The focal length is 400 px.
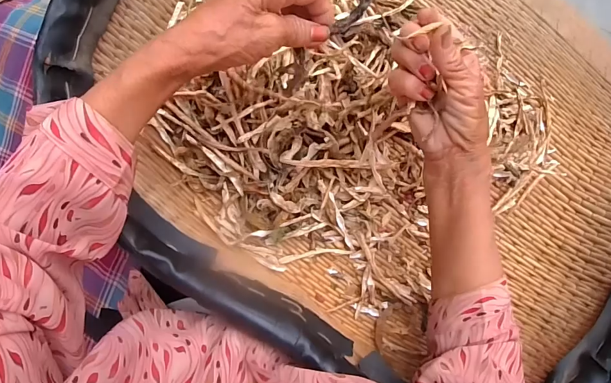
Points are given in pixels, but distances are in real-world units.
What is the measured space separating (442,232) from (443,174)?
1.98 inches

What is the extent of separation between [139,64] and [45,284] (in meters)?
0.152

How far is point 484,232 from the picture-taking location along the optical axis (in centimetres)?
30.8

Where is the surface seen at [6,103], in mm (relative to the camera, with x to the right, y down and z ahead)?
(-456, -116, 466)

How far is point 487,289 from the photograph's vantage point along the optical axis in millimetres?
306

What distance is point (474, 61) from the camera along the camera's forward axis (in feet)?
0.948

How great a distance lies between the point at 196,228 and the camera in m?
0.390

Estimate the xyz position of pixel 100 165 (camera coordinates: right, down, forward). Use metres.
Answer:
(-0.126, -0.013, 0.221)

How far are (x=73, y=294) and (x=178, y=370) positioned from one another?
0.095 m

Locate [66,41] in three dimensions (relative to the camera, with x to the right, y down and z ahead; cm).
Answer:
(-19.0, -11.3, 25.5)

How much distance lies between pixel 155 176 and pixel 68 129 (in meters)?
0.175

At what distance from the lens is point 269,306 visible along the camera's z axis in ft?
0.998

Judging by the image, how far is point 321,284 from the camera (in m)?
0.432

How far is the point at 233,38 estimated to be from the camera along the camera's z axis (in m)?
0.228

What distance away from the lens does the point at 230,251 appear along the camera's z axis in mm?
396

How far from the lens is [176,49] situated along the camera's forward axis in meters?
0.218
